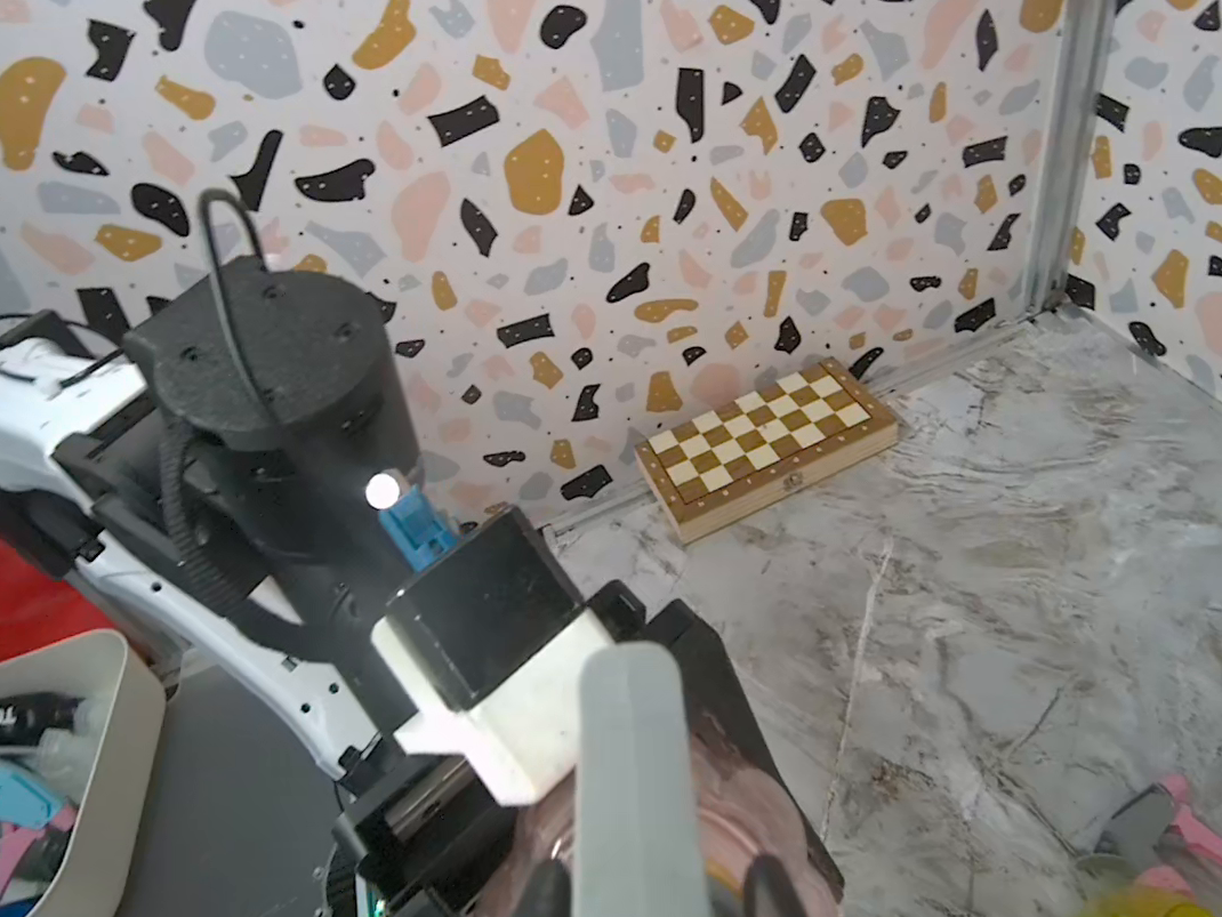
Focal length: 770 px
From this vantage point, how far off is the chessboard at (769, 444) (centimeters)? 76.6 cm or so.
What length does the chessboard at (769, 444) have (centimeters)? I'd guess 23.9 cm.
